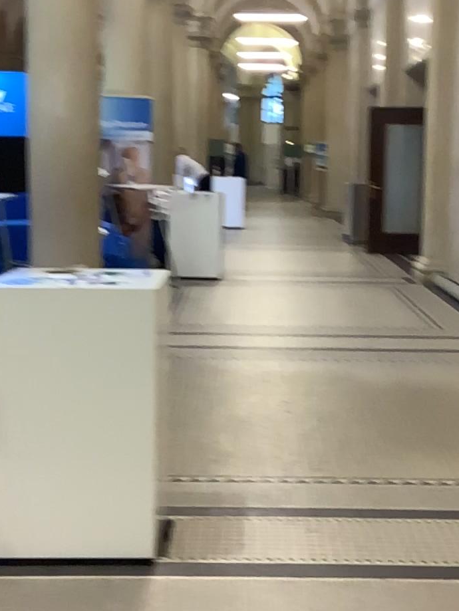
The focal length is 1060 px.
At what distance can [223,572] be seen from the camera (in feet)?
12.3

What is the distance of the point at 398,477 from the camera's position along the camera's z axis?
476 cm

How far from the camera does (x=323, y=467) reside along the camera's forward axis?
4.87m

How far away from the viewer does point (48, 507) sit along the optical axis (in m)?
3.79

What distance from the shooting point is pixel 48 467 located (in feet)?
12.4

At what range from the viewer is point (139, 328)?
3.71m
